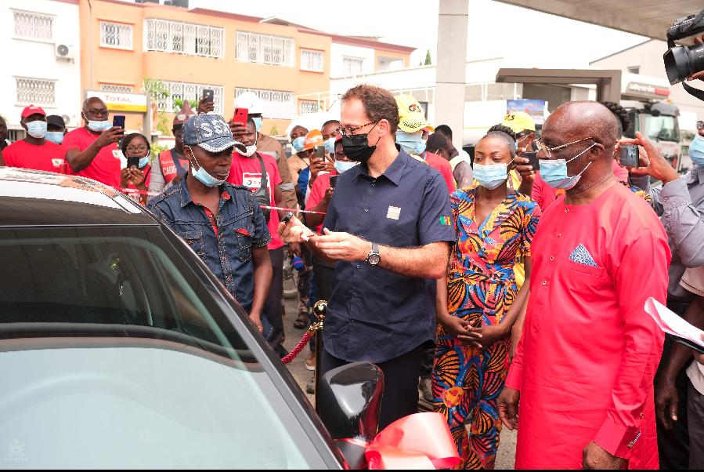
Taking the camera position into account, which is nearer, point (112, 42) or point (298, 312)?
point (298, 312)

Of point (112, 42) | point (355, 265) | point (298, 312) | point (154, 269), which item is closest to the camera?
point (154, 269)

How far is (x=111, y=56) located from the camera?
38188 millimetres

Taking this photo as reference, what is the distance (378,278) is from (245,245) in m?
0.83

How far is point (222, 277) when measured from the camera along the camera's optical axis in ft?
11.1

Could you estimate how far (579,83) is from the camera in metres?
9.52

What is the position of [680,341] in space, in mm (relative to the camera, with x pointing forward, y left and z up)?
(2062, -1015, -325)

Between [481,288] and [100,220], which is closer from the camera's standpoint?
[100,220]

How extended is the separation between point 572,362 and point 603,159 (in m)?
0.79

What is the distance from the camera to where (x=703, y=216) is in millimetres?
3029

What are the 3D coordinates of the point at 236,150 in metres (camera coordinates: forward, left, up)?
(5.04, 0.87, 0.64)

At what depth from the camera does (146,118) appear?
2070 cm

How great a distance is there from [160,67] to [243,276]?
1526 inches

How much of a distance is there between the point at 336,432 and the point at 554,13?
10.7m

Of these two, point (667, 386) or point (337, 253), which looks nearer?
point (337, 253)

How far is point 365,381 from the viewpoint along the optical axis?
194 centimetres

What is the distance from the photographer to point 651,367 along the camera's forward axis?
2318 mm

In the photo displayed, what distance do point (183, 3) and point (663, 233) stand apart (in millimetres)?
51011

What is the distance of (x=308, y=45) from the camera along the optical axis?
4419 cm

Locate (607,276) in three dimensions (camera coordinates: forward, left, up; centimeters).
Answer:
(244, -93, -15)

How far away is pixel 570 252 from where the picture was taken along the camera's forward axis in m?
2.54

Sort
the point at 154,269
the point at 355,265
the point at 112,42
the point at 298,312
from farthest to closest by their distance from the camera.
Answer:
the point at 112,42 → the point at 298,312 → the point at 355,265 → the point at 154,269

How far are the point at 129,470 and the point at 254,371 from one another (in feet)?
1.53
